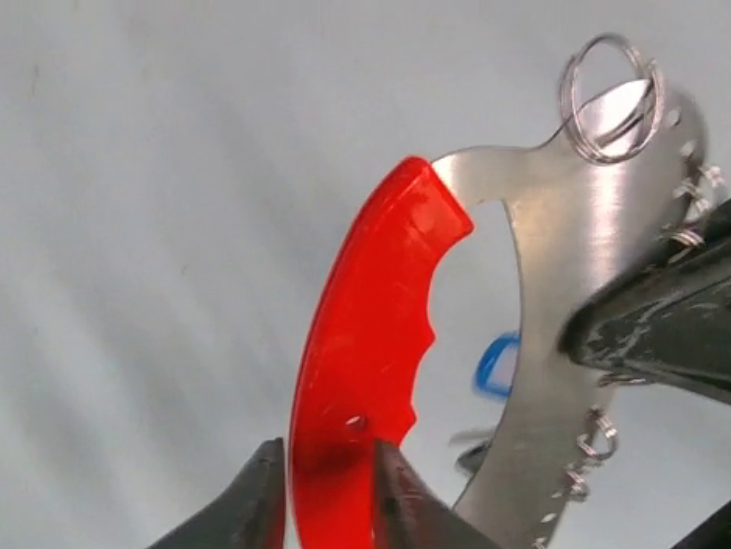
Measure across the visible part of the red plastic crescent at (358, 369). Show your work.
Physical size ≈ 2.6 cm
Edge pixels: (303, 353), (414, 386)
Apparent size = √((414 - 303)² + (386 - 353)²) = 116 px
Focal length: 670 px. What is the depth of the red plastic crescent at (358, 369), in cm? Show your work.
Depth = focal length · physical size / apparent size = 670 · 2.6 / 116 = 15.0 cm
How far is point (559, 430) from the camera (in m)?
0.18
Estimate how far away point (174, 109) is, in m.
0.38
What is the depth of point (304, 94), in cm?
40.1
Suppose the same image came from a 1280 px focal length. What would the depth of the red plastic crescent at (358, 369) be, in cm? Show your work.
Depth = focal length · physical size / apparent size = 1280 · 2.6 / 116 = 28.7 cm
